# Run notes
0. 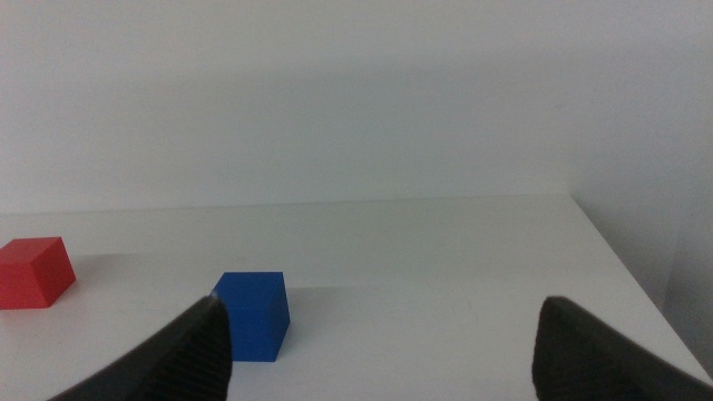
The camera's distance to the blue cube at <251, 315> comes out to 0.373 meters.
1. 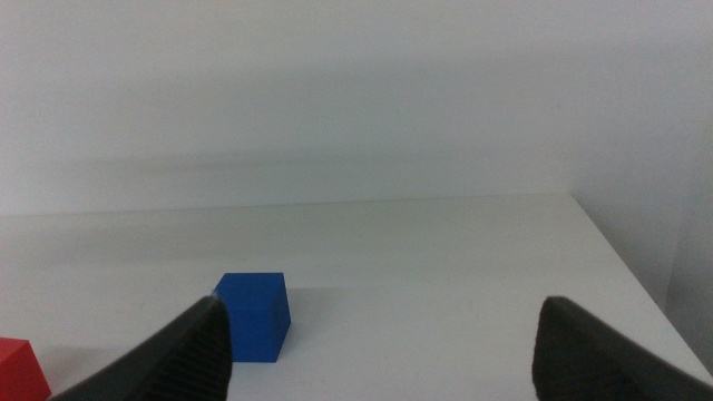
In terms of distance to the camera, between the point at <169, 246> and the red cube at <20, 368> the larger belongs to the point at <169, 246>.
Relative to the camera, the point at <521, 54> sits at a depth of 0.571 meters.
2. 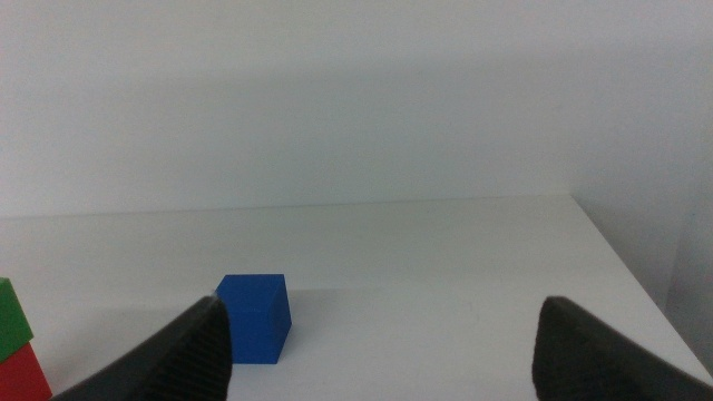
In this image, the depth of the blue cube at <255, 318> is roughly 0.373 meters.
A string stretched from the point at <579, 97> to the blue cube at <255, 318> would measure 0.449 meters.
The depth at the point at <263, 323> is 0.375 meters.
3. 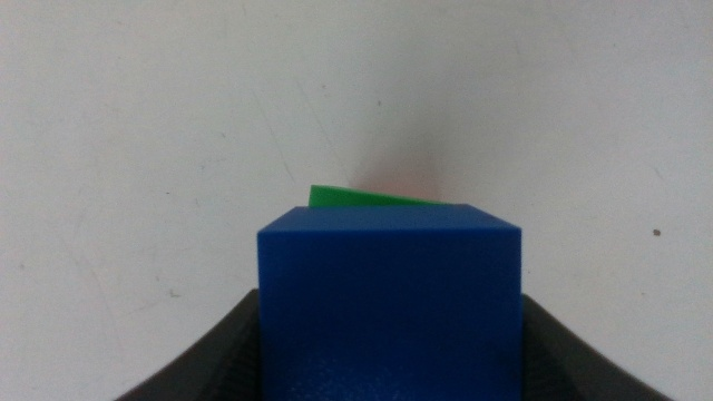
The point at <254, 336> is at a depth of 0.103 meters.
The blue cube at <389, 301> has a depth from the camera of 0.104 meters.
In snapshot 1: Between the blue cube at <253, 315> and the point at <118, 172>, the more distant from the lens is the point at <118, 172>.
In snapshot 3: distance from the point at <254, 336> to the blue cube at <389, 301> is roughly 0.029 meters
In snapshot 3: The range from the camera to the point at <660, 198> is 0.249 meters.
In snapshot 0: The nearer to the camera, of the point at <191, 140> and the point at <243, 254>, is the point at <243, 254>.
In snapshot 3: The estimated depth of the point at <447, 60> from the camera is 0.255 meters.
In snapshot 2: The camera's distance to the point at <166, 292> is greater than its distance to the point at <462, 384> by 0.142 meters.
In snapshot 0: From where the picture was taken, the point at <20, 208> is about 0.702 meters away.
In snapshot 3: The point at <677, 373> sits 0.247 meters from the camera.
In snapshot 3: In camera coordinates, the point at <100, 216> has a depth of 0.257 meters.
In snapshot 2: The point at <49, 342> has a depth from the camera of 0.434 meters.
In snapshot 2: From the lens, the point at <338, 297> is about 0.465 meters away.
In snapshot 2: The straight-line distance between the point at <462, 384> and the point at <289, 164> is 0.374 meters.
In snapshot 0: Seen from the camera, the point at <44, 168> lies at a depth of 0.674 meters.
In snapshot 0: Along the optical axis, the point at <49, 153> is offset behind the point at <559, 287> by 0.210 meters.
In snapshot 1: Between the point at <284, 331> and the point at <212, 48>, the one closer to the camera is the point at <284, 331>.
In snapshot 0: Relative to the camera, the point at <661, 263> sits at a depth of 0.661 meters.
